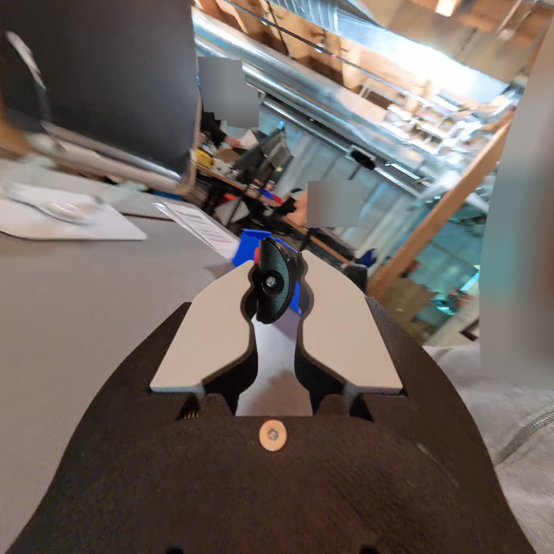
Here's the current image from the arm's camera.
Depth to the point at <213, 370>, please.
0.067 m
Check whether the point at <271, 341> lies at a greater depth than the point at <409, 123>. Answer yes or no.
No
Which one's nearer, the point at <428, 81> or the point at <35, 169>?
The point at <35, 169>
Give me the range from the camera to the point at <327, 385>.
0.067 m
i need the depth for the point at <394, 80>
3.856 m
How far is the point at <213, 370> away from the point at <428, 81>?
4.773 m
